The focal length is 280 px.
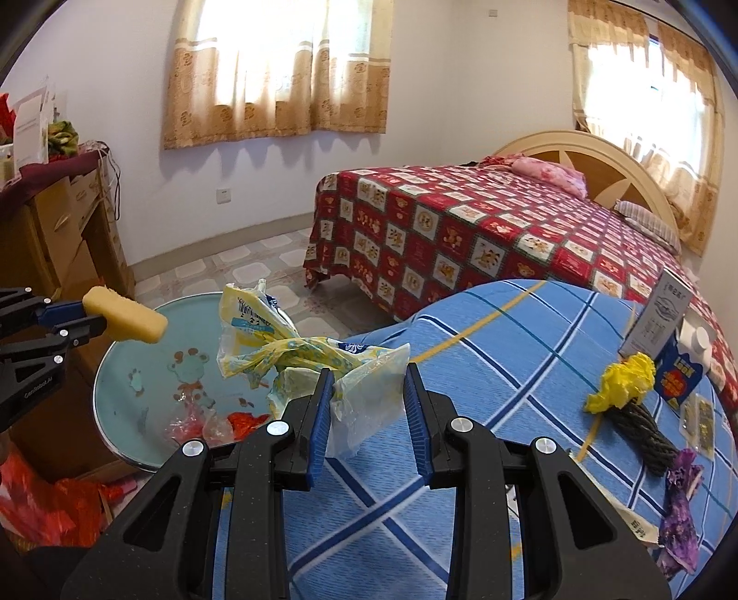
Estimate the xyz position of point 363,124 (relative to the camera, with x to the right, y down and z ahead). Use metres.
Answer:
(-0.008, -1.272, 1.747)

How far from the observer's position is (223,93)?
1058 millimetres

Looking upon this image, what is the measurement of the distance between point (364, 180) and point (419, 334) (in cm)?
74.9

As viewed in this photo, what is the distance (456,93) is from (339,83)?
4.839 ft

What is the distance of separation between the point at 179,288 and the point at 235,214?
1.921 feet

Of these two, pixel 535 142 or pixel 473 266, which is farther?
pixel 535 142

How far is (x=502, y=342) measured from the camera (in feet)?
0.828

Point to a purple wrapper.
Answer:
(682, 503)

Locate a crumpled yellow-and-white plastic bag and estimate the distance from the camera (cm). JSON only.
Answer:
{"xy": [295, 350], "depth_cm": 13.9}

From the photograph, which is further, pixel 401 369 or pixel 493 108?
pixel 493 108

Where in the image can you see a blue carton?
[682,369]

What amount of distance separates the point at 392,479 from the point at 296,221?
1.951 meters

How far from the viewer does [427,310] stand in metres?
0.297

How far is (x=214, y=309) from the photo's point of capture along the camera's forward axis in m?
0.303

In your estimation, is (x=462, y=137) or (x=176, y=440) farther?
(x=462, y=137)

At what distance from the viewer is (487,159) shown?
6.106 ft

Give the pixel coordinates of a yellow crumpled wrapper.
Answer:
(622, 380)

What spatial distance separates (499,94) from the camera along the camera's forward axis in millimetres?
1889

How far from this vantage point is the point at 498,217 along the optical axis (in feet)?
2.122

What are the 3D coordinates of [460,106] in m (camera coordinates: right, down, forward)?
(0.949, -1.958, 2.230)

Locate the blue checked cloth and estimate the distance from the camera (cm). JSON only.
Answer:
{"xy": [507, 350], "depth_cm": 24.4}

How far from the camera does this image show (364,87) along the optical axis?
5.125 feet
